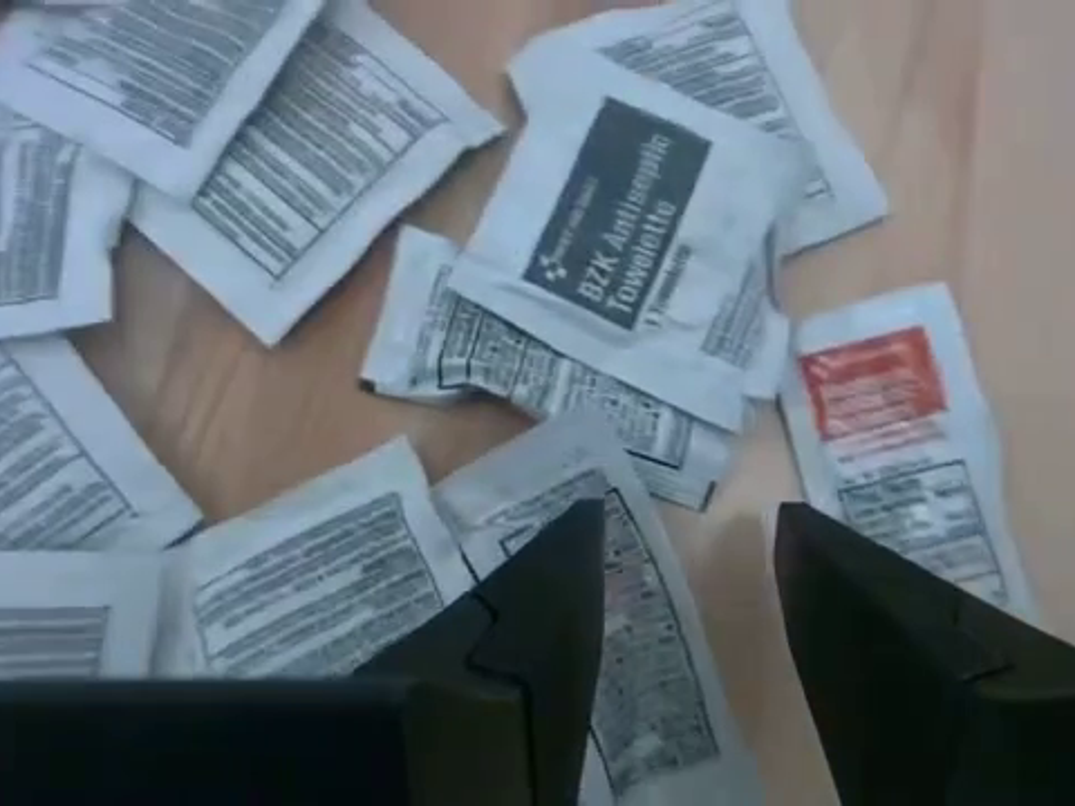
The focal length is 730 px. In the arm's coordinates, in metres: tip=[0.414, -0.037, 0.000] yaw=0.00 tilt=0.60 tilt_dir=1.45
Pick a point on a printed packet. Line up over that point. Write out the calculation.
Printed packet: pixel (628, 587)
Spot straight below the gripper: (684, 530)
Gap right in the picture ≈ -0.009 m
Gap up in the picture ≈ -0.009 m
Picture right, in the arm's axes = (cos(yaw), sin(yaw)) = (cos(0.00), sin(0.00)) = (1.000, 0.000)
Picture up, in the arm's axes = (-sin(yaw), cos(yaw)) = (0.000, 1.000)
Move = gap right * picture right + gap up * picture up = -0.009 * (1.000, 0.000) + (-0.009) * (0.000, 1.000) = (-0.009, -0.009) m
Goal = tip + move = (0.414, -0.037) + (-0.009, -0.009) = (0.405, -0.046) m
Length of the move = sqrt((-0.009)^2 + (-0.009)^2) = 0.013 m
Lined up before the move (within 0.02 m)? 0.013 < 0.02, so yes
